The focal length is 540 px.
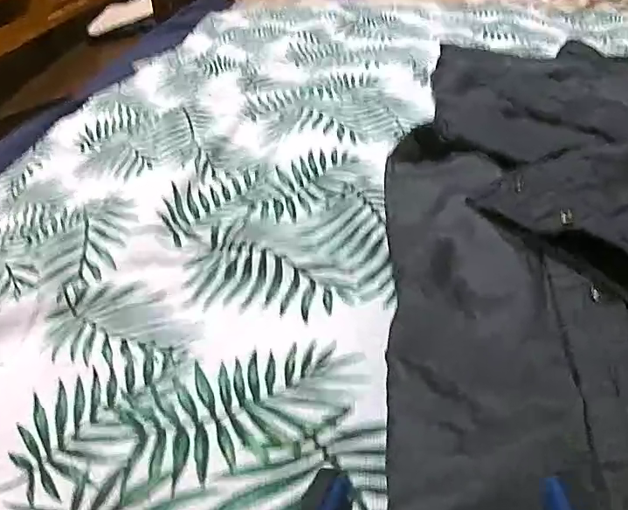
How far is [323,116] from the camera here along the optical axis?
0.479 meters

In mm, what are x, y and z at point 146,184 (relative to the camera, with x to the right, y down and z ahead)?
(-137, -59, 418)

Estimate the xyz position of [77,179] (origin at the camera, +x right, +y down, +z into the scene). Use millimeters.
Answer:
(-227, -77, 473)

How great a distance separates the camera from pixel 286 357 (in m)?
0.232

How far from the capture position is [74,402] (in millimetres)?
222

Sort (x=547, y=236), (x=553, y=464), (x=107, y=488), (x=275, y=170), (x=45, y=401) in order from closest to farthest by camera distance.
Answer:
(x=553, y=464)
(x=107, y=488)
(x=45, y=401)
(x=547, y=236)
(x=275, y=170)

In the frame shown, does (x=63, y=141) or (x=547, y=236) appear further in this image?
(x=63, y=141)

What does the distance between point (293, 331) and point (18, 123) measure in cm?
123.6

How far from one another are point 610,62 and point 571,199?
389mm

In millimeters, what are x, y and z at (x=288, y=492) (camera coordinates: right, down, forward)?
(-11, 74, 160)

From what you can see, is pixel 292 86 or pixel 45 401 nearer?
pixel 45 401

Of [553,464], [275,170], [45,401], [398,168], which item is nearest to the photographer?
[553,464]

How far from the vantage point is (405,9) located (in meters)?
0.969

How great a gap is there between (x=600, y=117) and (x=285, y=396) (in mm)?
354

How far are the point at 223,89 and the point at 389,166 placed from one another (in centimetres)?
30.7

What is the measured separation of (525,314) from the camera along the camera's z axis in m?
0.218

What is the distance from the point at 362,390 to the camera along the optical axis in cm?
20.2

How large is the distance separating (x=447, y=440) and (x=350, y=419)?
0.145 feet

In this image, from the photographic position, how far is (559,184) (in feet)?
0.981

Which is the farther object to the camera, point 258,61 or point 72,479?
point 258,61

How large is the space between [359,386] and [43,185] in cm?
41.8

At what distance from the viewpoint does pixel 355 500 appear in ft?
0.502

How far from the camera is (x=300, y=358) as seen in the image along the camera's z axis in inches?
9.04
